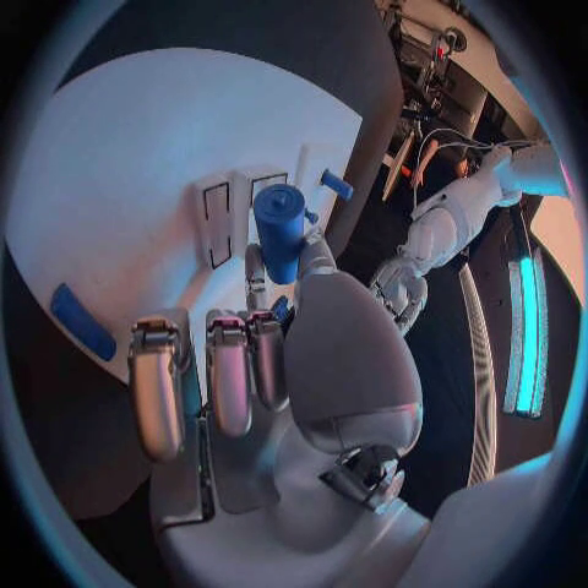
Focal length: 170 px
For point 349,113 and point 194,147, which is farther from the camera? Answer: Point 349,113
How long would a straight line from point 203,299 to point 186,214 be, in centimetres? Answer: 7.3 cm
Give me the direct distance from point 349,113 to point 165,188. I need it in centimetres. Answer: 23.8 cm
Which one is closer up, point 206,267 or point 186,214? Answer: Point 186,214
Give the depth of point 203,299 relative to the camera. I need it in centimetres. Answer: 14.7 cm
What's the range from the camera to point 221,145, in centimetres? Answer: 8.5 cm
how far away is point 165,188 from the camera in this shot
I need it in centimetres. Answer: 7.2 cm
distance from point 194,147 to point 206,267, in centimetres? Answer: 7.9 cm
